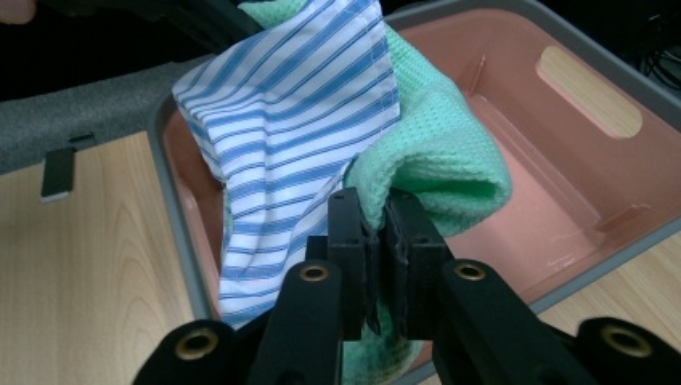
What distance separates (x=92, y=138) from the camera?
1096 mm

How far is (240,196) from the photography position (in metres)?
0.112

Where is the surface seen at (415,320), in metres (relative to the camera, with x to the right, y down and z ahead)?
(0.016, 0.028, 0.075)

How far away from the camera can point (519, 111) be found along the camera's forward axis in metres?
0.285

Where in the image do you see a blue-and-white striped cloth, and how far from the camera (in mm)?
(297,137), 131 mm

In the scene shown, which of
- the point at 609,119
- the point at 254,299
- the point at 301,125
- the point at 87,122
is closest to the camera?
the point at 254,299

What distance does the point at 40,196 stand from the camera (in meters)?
0.266

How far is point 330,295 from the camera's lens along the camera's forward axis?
61mm

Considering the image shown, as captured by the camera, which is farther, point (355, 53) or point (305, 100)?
point (305, 100)

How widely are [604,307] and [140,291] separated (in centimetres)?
30.2

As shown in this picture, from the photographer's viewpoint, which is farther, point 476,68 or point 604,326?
point 476,68

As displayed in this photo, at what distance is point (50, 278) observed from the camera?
0.234 meters

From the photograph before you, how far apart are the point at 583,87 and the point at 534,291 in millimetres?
141

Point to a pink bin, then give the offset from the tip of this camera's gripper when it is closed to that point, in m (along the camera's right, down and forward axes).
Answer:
[561,169], offset (0.161, -0.024, 0.154)

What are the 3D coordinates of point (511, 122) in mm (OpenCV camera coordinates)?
(145, -59, 295)

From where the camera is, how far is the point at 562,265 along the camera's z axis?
233mm

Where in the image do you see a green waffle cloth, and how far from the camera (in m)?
[437, 151], 0.088 m

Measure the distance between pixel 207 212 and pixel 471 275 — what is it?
202mm

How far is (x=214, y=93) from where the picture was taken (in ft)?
0.477

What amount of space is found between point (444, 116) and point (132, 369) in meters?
0.225
